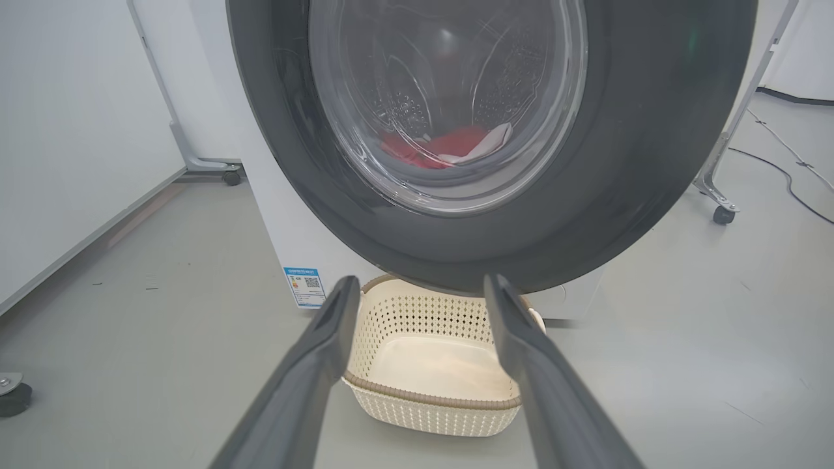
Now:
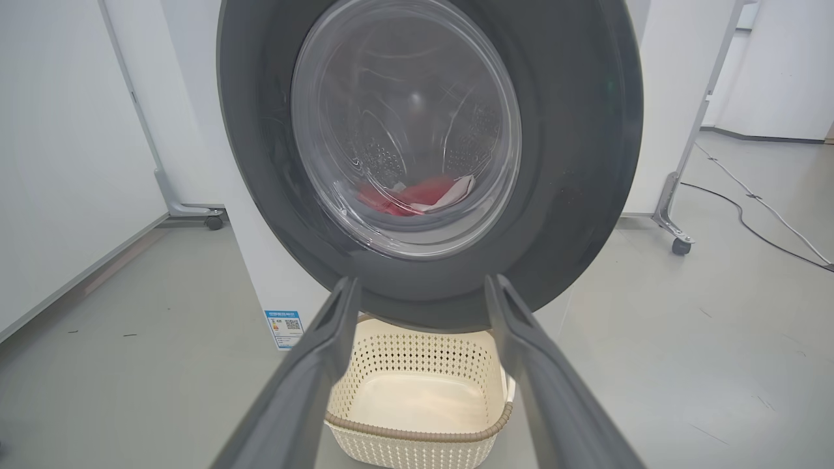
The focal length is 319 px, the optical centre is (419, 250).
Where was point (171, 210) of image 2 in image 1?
[188, 164]
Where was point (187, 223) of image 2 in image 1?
[205, 178]
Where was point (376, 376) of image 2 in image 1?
[397, 337]
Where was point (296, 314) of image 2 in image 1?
[315, 272]
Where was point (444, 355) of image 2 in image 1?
[467, 320]
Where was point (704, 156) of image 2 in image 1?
[752, 118]
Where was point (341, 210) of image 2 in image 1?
[363, 157]
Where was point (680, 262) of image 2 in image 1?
[721, 231]
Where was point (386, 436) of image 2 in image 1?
[409, 399]
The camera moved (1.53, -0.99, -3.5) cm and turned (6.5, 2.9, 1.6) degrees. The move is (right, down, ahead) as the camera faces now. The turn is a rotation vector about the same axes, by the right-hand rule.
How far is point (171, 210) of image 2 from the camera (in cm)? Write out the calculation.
Match in image 1: (188, 164)
Lens distortion: small
With the camera's turn undone = (188, 164) rotated by (-6.5, -2.9, -1.6) degrees = (166, 206)
Disparity in x = 166 − 171 = -5 px, too small to triangulate
Depth ≈ 108.5 cm
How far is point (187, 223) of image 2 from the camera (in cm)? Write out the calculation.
Match in image 1: (205, 178)
Lens distortion: small
With the camera's turn undone = (205, 178) rotated by (-6.5, -2.9, -1.6) degrees = (183, 220)
Disparity in x = 183 − 187 = -4 px, too small to triangulate
Depth ≈ 116.8 cm
